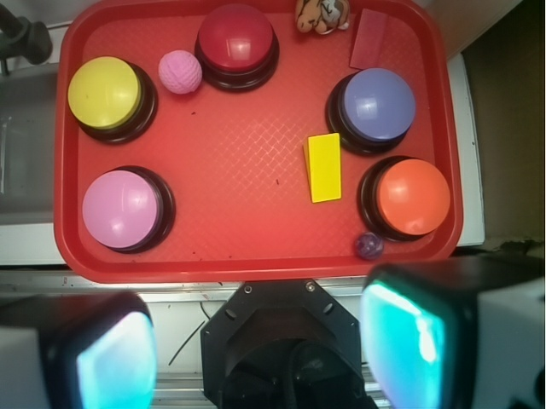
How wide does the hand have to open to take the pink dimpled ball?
around 0.041 metres
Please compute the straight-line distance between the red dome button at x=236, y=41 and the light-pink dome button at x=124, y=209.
around 0.185 metres
